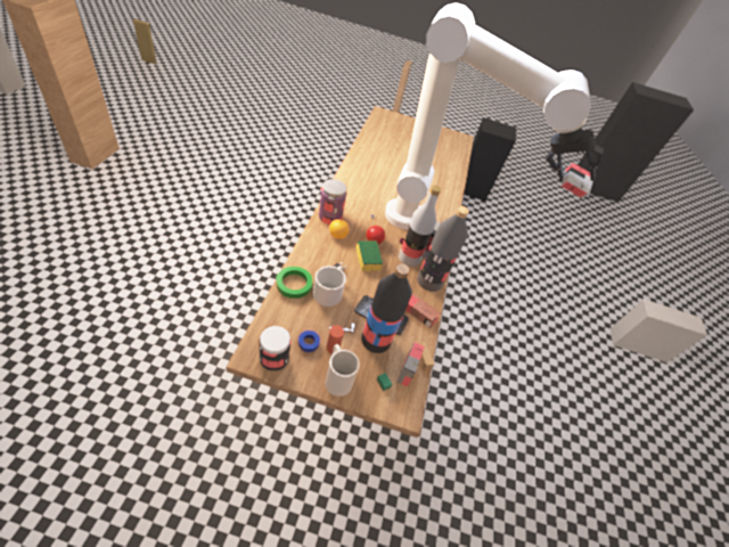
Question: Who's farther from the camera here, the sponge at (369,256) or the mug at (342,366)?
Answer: sponge

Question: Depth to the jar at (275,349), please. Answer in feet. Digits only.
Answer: 3.3

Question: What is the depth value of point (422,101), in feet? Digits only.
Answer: 4.0

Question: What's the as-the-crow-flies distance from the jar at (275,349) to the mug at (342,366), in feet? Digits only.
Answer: 0.6

